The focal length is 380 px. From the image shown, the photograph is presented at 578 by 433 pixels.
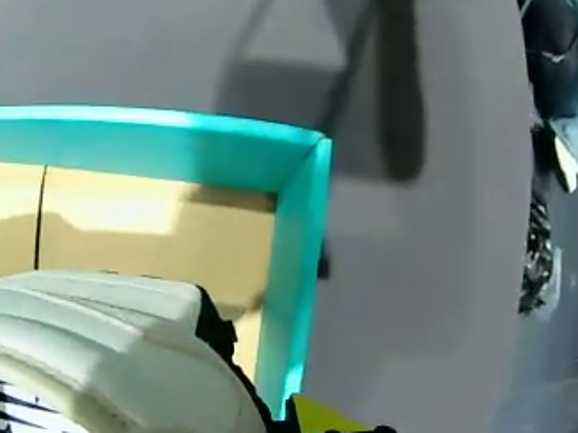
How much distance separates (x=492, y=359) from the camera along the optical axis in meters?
0.357

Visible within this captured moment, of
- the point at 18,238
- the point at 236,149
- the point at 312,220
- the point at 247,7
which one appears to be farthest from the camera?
the point at 247,7

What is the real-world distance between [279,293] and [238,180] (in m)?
0.092

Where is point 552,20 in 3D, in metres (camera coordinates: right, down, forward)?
(1.337, -1.051, 1.376)

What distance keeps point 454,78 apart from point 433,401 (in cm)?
34.6

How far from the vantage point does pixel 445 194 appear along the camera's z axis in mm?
352

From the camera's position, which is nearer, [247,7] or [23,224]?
[23,224]

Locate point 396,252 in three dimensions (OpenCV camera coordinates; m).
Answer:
(0.100, 0.033, 0.341)

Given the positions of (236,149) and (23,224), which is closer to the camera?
(236,149)

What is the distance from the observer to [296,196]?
22.7 cm

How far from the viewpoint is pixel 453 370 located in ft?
1.143

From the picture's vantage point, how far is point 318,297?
1.078 feet

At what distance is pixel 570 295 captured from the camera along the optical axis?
1.337 meters

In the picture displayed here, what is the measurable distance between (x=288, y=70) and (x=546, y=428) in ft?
6.532

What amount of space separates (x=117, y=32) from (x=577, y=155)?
1.463m

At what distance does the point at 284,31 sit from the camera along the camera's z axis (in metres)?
0.333

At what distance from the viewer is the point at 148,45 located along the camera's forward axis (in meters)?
0.313

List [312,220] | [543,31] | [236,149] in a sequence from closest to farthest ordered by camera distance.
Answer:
1. [312,220]
2. [236,149]
3. [543,31]

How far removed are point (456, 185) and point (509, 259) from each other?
108mm

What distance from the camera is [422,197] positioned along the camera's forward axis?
0.347m

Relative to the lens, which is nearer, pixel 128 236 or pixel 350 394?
pixel 128 236

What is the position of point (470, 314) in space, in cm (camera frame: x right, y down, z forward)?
(19.3, 9.9, 35.3)

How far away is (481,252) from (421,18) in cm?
26.2
